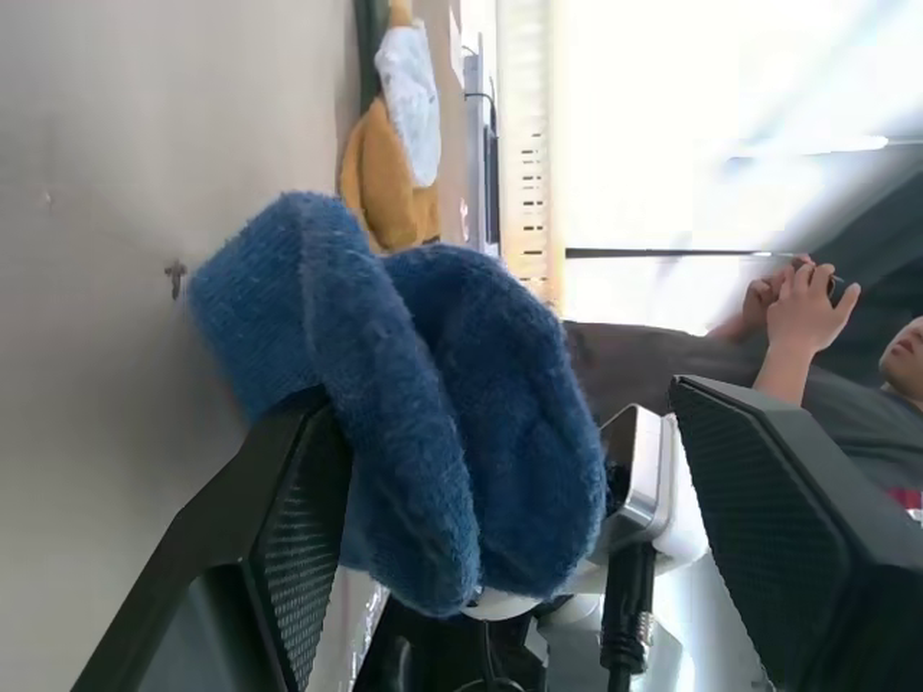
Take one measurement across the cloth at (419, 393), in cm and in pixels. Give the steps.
True size ≈ 8.5 cm
Edges: (291, 194), (548, 594)
Size in the image = √((548 − 291)² + (594 − 194)²) = 475 px
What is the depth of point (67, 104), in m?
0.094
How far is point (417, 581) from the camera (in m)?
0.097
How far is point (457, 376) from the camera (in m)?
0.096
